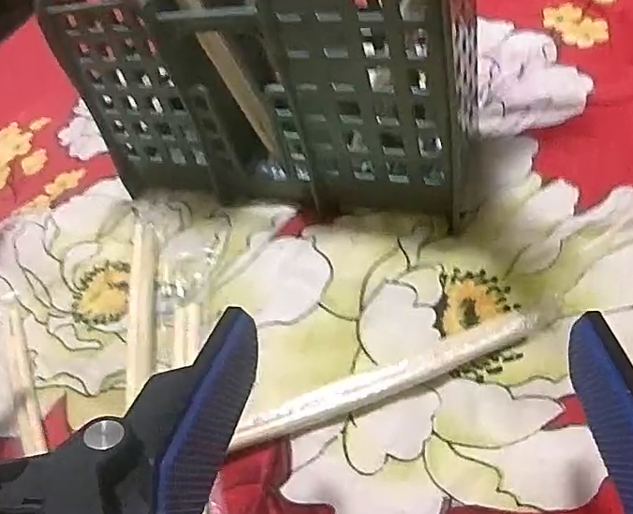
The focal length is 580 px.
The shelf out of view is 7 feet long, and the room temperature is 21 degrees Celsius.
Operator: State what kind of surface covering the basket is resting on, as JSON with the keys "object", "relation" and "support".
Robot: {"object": "basket", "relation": "on", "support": "floral cloth"}
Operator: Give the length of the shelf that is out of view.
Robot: 7 feet
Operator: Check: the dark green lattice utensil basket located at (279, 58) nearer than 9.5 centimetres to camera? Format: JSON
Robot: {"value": false}
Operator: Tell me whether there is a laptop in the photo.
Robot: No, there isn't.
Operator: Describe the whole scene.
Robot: A gripper with dark blue ridged fingers reaches over a red cloth printed with large white and yellow flowers. Several pale wooden sticks in clear plastic wrapping lie on the cloth. Behind them stands a dark green basket with square holes, with another pale stick in it.
